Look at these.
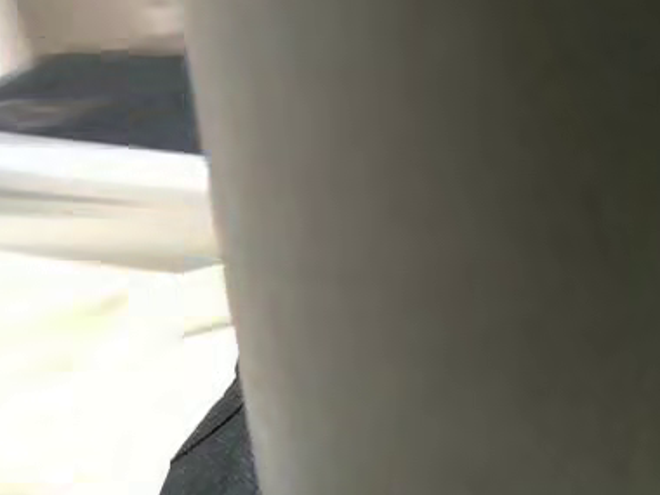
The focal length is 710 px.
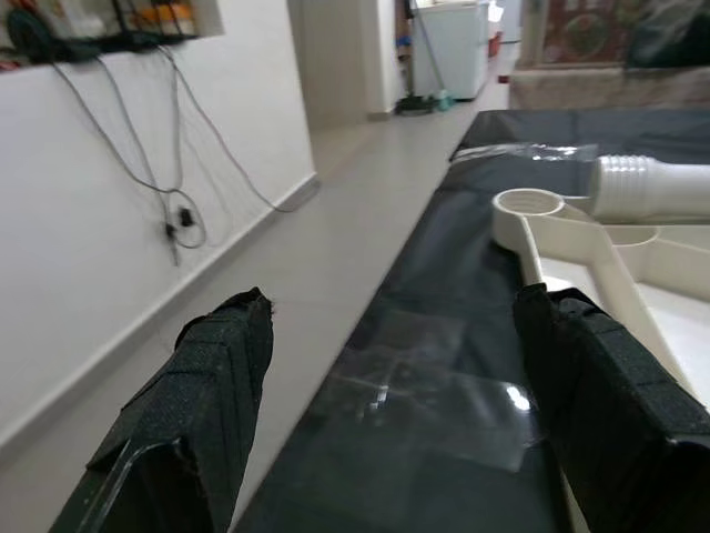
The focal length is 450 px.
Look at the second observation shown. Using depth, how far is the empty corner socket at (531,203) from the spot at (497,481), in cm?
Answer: approximately 22.2cm
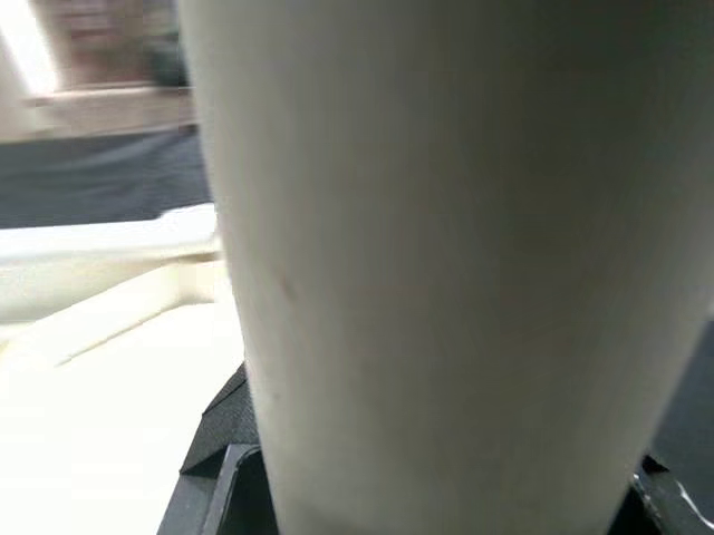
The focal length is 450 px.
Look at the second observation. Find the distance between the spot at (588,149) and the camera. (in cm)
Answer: approximately 53.5cm
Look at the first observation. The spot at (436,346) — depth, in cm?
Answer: approximately 4.7cm
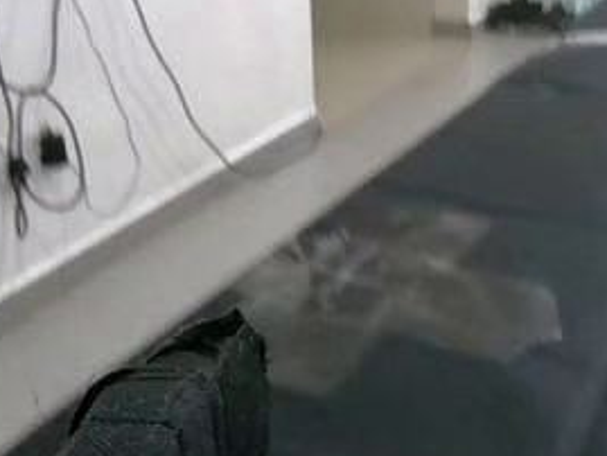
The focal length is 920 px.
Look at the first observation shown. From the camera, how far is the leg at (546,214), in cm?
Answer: approximately 4.2cm
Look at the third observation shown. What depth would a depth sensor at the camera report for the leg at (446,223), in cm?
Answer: approximately 4.4cm
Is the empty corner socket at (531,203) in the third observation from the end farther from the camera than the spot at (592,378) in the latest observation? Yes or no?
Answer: yes
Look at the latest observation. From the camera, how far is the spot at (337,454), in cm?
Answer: approximately 23.9cm
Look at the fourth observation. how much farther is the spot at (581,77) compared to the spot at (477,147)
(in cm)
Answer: approximately 10.7cm
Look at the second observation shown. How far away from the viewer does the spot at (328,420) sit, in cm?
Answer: approximately 23.2cm
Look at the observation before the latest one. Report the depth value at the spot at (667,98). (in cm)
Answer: approximately 4.1cm
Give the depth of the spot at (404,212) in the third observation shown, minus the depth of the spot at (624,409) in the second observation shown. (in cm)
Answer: -2.1cm
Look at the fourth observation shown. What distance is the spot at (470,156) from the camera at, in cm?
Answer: approximately 42.9cm
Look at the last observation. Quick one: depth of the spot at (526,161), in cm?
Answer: approximately 42.2cm
